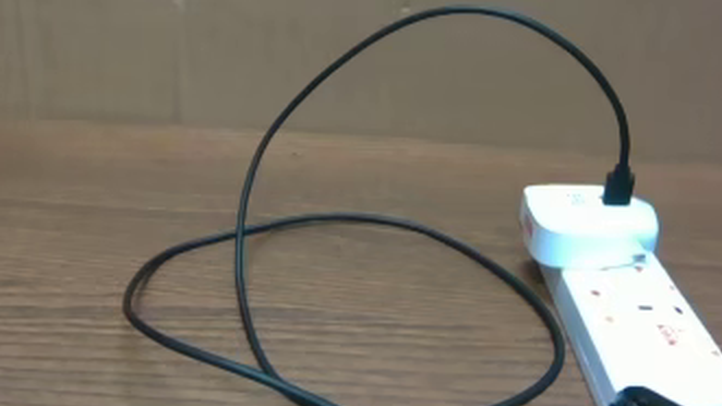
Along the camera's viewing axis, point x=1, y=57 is 0.604 meters out.
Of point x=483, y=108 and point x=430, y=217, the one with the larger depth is point x=483, y=108.
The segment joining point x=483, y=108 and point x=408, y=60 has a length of 0.076 meters.
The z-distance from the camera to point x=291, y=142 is 0.603 meters.
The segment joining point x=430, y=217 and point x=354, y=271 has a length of 0.089 meters.
